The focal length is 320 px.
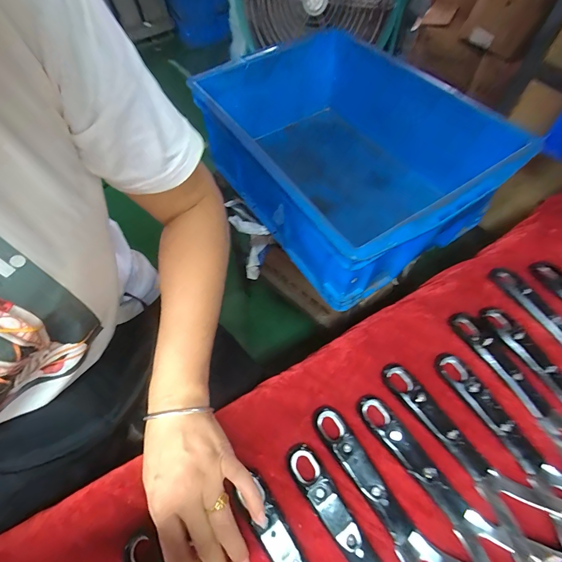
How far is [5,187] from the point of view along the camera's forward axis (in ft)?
0.597

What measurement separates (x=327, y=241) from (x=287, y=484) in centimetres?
26.9

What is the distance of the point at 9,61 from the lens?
0.543 feet

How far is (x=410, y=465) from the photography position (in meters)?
0.299

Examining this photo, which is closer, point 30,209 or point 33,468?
point 30,209

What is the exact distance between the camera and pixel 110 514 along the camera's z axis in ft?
0.978

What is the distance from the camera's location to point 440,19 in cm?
185.2

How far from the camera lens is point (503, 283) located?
403mm

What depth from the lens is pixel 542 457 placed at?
0.305 meters

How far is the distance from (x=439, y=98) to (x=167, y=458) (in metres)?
0.647

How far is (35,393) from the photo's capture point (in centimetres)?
29.5

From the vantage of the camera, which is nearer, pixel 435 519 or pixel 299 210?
pixel 435 519

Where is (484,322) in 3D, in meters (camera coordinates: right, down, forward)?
(0.240, 0.049, 0.375)

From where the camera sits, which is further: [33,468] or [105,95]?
[33,468]

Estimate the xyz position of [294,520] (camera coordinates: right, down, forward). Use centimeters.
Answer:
(1.2, 21.8, 28.9)

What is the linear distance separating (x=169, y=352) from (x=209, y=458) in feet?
0.331

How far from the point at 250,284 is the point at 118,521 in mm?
835

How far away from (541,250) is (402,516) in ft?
1.235

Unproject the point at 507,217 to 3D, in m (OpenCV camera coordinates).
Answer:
(0.709, -0.200, 0.993)

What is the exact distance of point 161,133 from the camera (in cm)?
23.7

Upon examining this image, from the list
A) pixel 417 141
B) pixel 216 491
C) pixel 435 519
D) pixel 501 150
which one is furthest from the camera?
pixel 417 141

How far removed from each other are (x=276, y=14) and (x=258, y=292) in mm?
857

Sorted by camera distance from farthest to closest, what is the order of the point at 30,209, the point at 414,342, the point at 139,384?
the point at 139,384 > the point at 414,342 > the point at 30,209
